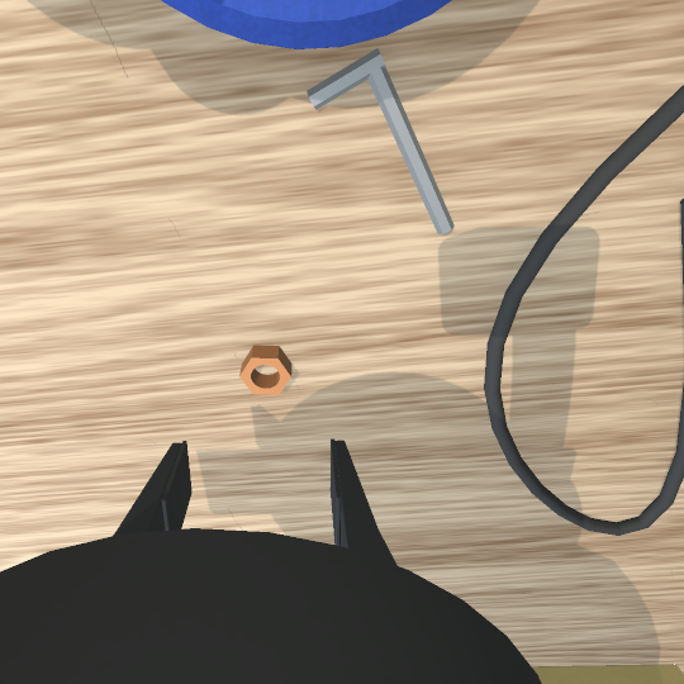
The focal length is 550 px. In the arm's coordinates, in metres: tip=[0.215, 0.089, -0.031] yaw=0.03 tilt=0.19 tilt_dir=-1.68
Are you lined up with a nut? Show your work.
Nut: at (266, 380)
Going straight down, the gripper lands at: (271, 364)
Error right in the picture: about -0.002 m
Error up in the picture: about -0.004 m
Picture right, in the arm's axes = (cos(yaw), sin(yaw)) = (cos(0.03), sin(0.03)) = (1.000, 0.030)
Picture up, in the arm's axes = (-sin(yaw), cos(yaw)) = (-0.030, 1.000)
Move = error right * picture right + error up * picture up = -0.002 * (1.000, 0.030) + (-0.004) * (-0.030, 1.000) = (-0.002, -0.004) m
Target = tip + move = (0.215, 0.089) + (-0.002, -0.004) = (0.213, 0.085) m
Distance to move = sqrt((-0.002)^2 + (-0.004)^2) = 0.004 m
Lined up (within 0.02 m)? 0.004 < 0.02, so yes
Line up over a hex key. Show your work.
Hex key: at (395, 122)
Going straight down, the gripper lands at: (271, 364)
Error right in the picture: about 0.031 m
Error up in the picture: about 0.068 m
Picture right, in the arm's axes = (cos(yaw), sin(yaw)) = (cos(0.03), sin(0.03)) = (1.000, 0.030)
Picture up, in the arm's axes = (-sin(yaw), cos(yaw)) = (-0.030, 1.000)
Move = error right * picture right + error up * picture up = 0.031 * (1.000, 0.030) + 0.068 * (-0.030, 1.000) = (0.029, 0.069) m
Target = tip + move = (0.215, 0.089) + (0.029, 0.069) = (0.244, 0.158) m
Distance to move = sqrt(0.029^2 + 0.069^2) = 0.075 m
Lined up to begin with (within 0.02 m)? 0.075 >= 0.02, so no
